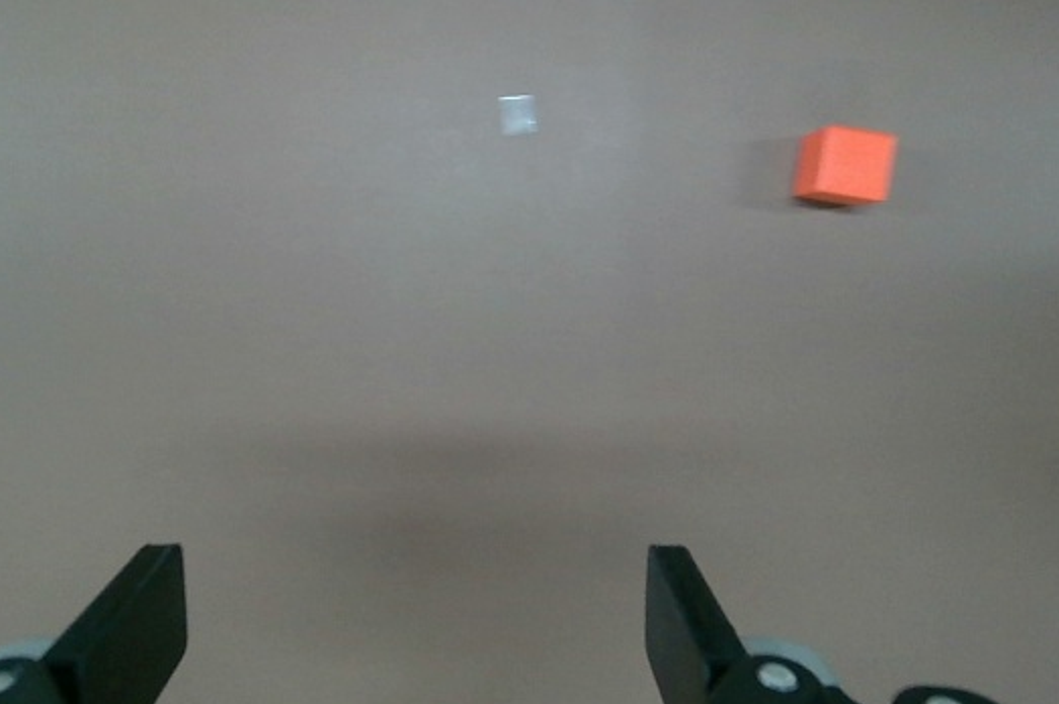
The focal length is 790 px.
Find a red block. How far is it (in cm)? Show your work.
Location: (847, 164)
Endpoints: (840, 202), (850, 128)
Apparent span = √((850 - 840)² + (202 - 128)²) = 75 px
Actual span ≈ 5.3 cm
Distance from the camera = focal length × actual span / apparent span = 790 × 5.3 / 75 = 55.8 cm
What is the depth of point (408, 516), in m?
0.630
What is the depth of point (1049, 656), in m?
0.620
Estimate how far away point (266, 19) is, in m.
0.616
